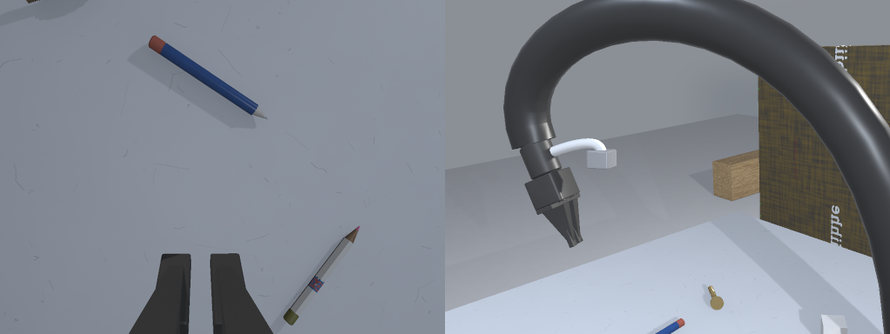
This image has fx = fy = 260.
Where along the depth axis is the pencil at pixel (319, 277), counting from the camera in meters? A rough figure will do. 0.25 meters
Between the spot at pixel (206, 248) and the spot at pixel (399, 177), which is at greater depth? the spot at pixel (399, 177)
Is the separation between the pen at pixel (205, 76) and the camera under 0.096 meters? no
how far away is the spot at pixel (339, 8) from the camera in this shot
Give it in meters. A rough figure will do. 0.25 meters
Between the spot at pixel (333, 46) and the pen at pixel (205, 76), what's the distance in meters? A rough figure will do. 0.13 meters
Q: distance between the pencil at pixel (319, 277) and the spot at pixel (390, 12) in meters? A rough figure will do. 0.25 meters
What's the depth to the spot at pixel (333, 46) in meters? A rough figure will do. 0.25 meters
